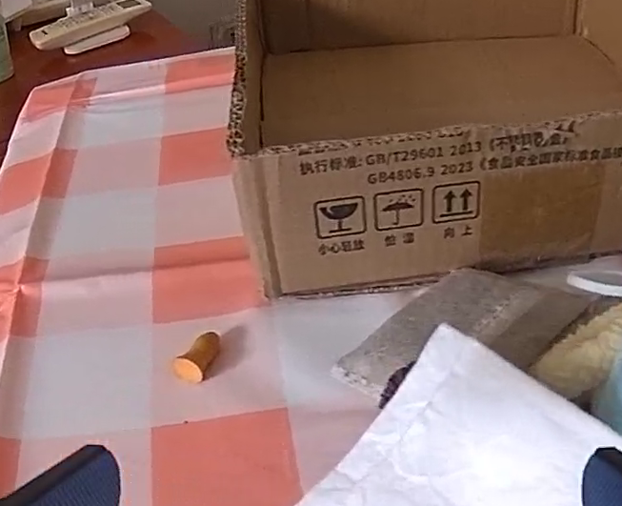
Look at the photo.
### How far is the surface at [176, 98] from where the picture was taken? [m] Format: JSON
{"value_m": 0.483}

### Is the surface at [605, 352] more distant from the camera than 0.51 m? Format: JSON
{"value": false}

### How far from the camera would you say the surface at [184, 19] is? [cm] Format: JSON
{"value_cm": 107.7}

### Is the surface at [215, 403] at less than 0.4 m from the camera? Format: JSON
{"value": true}

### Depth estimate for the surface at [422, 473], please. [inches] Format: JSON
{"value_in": 8.4}

